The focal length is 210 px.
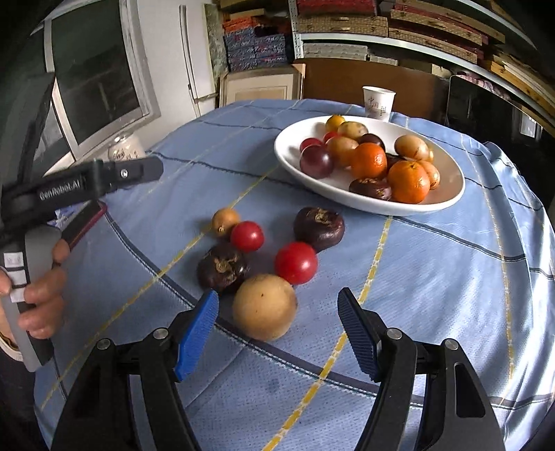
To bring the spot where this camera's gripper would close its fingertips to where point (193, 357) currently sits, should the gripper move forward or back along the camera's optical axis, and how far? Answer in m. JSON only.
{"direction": "back", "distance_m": 0.056}

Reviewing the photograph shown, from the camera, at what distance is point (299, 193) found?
23.6cm

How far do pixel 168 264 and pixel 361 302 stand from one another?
0.174m

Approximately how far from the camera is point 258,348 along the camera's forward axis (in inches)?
5.08

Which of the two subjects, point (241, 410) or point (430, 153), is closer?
point (241, 410)

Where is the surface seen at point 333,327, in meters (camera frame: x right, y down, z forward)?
(0.037, 0.063, 0.135)

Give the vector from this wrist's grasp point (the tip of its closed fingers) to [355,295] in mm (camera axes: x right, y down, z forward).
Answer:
(56, 8, 20)

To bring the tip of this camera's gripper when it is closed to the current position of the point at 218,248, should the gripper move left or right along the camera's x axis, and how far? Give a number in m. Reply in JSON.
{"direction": "left", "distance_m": 0.050}

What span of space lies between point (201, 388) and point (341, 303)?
10.7 cm

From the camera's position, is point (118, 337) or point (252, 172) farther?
point (252, 172)

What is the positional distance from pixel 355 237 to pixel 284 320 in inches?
4.13

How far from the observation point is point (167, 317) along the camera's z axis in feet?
0.483

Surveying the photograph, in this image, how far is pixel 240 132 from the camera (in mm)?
399

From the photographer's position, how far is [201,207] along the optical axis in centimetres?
23.8

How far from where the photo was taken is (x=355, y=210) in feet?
0.692

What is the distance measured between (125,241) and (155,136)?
1278 millimetres

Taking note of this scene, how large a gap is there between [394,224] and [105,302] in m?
0.306

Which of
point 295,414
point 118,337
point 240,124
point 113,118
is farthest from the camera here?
point 113,118

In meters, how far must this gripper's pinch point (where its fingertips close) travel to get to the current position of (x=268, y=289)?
0.009

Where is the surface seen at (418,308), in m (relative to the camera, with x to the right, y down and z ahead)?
(0.107, 0.056, 0.133)

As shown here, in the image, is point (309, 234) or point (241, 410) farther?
point (309, 234)

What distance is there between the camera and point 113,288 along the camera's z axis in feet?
0.551

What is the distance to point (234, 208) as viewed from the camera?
22.9 centimetres

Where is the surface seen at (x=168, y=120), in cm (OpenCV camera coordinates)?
(-74.7, -77.9, 114.6)

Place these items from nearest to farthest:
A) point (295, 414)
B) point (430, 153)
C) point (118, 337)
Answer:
1. point (295, 414)
2. point (118, 337)
3. point (430, 153)

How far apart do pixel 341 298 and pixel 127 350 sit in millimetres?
108

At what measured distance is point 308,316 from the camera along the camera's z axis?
14.3 cm
